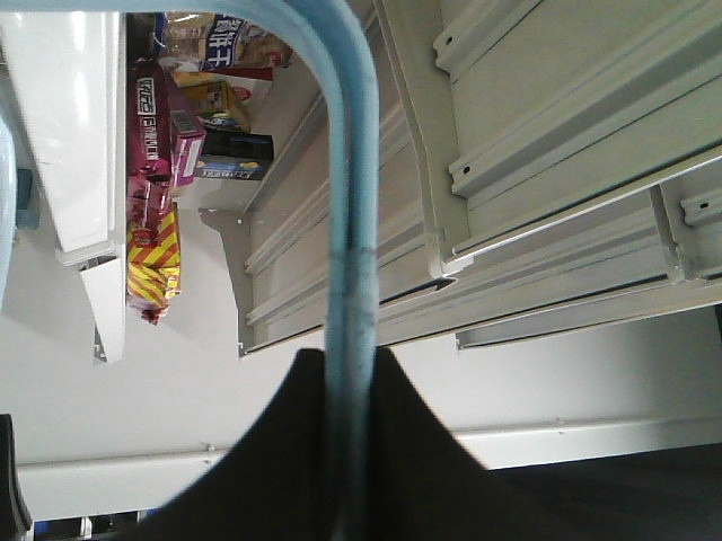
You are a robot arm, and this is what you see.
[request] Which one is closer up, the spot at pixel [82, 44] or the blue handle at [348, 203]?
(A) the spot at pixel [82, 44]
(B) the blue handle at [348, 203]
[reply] B
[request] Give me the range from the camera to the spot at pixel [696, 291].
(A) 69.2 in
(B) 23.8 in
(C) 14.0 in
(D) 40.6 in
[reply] B
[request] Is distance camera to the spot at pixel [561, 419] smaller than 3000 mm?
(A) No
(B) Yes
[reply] B
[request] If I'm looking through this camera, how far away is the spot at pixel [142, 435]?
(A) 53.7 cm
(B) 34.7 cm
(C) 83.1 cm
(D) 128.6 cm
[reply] D
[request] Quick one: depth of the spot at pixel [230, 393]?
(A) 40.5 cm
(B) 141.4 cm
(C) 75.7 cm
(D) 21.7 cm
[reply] B
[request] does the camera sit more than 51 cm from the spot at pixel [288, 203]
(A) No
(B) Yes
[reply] B
